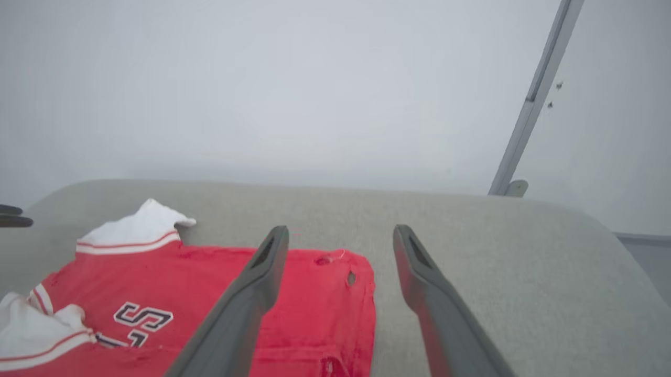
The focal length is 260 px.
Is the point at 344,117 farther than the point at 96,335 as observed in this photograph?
Yes

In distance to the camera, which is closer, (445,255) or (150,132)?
(445,255)

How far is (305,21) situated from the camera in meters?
0.43

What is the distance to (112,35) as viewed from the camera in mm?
482

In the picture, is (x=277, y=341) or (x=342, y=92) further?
(x=342, y=92)

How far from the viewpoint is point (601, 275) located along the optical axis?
30.2 centimetres

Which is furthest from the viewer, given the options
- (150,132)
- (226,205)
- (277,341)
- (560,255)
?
(150,132)

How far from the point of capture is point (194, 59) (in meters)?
0.50

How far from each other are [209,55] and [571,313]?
666 millimetres

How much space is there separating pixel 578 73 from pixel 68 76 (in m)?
1.06

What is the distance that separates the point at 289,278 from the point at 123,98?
60.0cm

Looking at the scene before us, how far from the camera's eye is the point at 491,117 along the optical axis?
1.612ft

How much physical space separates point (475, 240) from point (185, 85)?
23.98 inches

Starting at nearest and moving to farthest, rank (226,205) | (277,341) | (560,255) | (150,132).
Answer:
(277,341) < (560,255) < (226,205) < (150,132)

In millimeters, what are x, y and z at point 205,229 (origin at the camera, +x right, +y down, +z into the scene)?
(-191, 61, 386)

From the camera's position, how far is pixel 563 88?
1.583 ft

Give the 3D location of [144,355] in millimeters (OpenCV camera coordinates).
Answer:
(-188, 166, 249)

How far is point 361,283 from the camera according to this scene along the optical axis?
0.29m

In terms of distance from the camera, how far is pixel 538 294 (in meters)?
0.28

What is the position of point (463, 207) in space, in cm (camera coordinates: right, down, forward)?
(20.1, 3.0, 40.1)

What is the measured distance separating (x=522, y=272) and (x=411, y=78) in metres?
0.36

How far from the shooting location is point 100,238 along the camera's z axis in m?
0.39

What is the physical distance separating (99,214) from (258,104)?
1.161 ft
